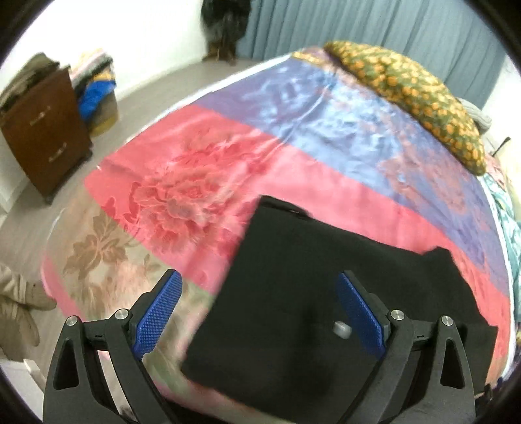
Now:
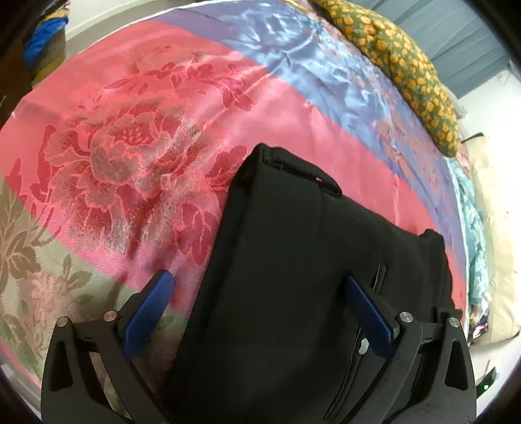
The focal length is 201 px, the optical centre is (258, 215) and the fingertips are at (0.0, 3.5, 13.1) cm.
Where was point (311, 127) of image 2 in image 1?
[314, 179]
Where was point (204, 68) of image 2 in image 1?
[234, 146]
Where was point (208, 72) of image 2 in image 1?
[237, 150]
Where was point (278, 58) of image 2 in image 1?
[290, 127]
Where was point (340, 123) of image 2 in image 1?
[344, 171]
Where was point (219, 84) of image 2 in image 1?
[244, 158]
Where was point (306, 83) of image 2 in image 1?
[313, 143]
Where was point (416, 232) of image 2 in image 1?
[420, 250]
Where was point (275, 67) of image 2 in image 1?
[288, 135]
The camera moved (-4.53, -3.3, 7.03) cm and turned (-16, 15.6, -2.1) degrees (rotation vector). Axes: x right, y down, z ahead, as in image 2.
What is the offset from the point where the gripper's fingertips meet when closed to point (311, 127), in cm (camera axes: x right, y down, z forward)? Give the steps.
Match in image 1: (314, 179)
Lens distortion: small
Corrected for the turn = (314, 179) rotated by (16, -15.6, 2.1) degrees = (262, 120)
Parallax in x = 262 - 311 = -49 px
Pixels from centre = 262 - 258 = 4 px
Depth = (focal length * move right - pixels from centre * move ahead) / parallax = (201 * (-4.53) - 4 * 7.03) / (-49) = (-910.53 - 28.12) / (-49) = -938.65 / (-49) = 19.2 cm
Right of the camera: about 5.6 cm
Down from the camera: about -9.3 cm
From the fingertips = (right, down, depth) - fingertips = (5.6, -9.3, 19.2) - (0.0, 3.5, 13.1) = (5.6, -12.8, 6.1) cm
Between the fingers? no
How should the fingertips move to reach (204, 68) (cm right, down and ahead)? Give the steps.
Match in image 1: (234, 146)
Lens distortion: too large to triangulate
Depth by eye: about 14.2 cm
Right of the camera: about -4.9 cm
Down from the camera: about -13.4 cm
From the fingertips = (right, down, depth) - fingertips = (-4.9, -13.4, 14.2) - (0.0, 3.5, 13.1) = (-4.9, -16.9, 1.1) cm
Between the fingers? no
